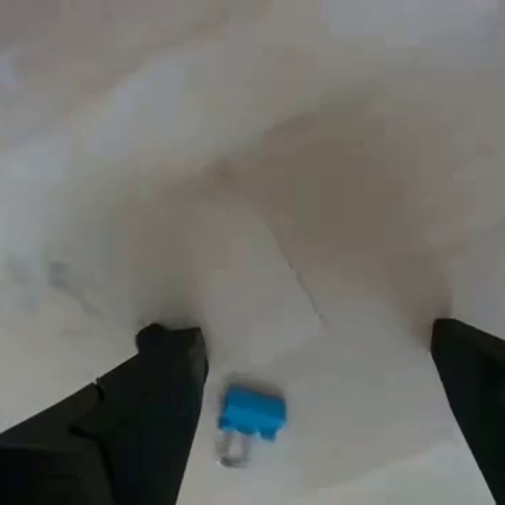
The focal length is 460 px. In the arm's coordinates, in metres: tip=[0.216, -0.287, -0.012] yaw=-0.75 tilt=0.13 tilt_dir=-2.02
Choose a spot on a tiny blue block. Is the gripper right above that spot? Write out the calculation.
Tiny blue block: pixel (250, 411)
Spot straight below the gripper: (319, 336)
Gap right in the image ≈ -0.016 m
Gap up in the image ≈ -0.016 m
Image right, in the arm's axes = (cos(yaw), sin(yaw)) = (cos(-0.75), sin(-0.75)) = (0.732, -0.682)
Image up, in the arm's axes = (-sin(yaw), cos(yaw)) = (0.682, 0.732)
Move = gap right × image right + gap up × image up = -0.016 × (0.732, -0.682) + (-0.016) × (0.682, 0.732) = (-0.023, -0.001) m
Goal = tip + move = (0.216, -0.287) + (-0.023, -0.001) = (0.193, -0.288) m
Length of the move = √((-0.023)² + (-0.001)²) = 0.023 m
Lined up (within 0.02 m)? 0.023 ≥ 0.02, so no
